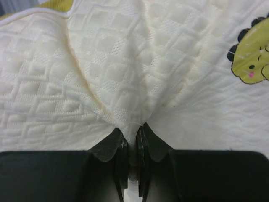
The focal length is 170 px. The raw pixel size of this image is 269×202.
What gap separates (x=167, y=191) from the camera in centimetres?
3.6

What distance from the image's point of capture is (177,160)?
3.2cm

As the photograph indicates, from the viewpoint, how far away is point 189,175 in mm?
30

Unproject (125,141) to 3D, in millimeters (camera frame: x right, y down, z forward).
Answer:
(-4, 24, 96)

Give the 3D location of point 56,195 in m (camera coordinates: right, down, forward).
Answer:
(-0.013, 0.016, 0.028)

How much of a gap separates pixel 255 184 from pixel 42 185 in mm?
38

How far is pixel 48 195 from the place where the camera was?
0.093 ft

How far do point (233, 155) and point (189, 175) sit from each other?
10 mm

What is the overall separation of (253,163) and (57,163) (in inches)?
1.50

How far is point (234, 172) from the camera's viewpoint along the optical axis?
0.031 meters

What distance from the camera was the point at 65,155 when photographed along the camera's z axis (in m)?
0.033

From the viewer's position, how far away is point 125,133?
104 mm

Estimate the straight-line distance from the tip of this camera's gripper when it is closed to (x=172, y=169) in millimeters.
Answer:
118

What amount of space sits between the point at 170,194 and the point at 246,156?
1.7 centimetres

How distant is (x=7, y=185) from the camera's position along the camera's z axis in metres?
0.029

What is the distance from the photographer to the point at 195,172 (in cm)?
3.1

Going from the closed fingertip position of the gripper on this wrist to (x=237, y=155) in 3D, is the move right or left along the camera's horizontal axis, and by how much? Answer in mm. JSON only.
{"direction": "right", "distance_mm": 24}

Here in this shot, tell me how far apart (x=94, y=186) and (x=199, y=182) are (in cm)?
2.2

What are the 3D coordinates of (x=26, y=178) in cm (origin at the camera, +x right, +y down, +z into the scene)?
(-2.0, 1.4, 3.0)

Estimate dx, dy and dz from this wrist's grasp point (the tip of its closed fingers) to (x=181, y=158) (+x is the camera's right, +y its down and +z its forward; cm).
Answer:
(1.2, -0.7, -11.7)
